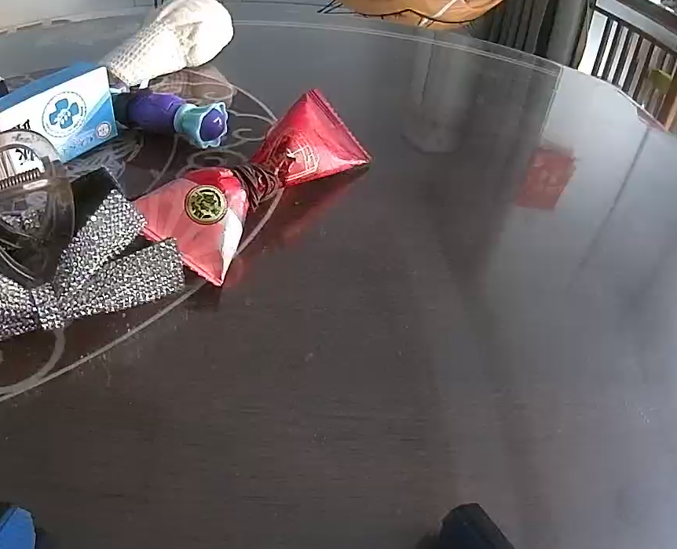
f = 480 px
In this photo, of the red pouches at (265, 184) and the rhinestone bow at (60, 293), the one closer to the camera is the rhinestone bow.
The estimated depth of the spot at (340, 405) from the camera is 5 in.
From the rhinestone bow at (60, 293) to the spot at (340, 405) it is 4 in.
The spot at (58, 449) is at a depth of 4 in.
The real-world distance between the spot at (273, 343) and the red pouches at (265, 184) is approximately 3 in.
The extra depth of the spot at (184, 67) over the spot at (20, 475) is 8 in.
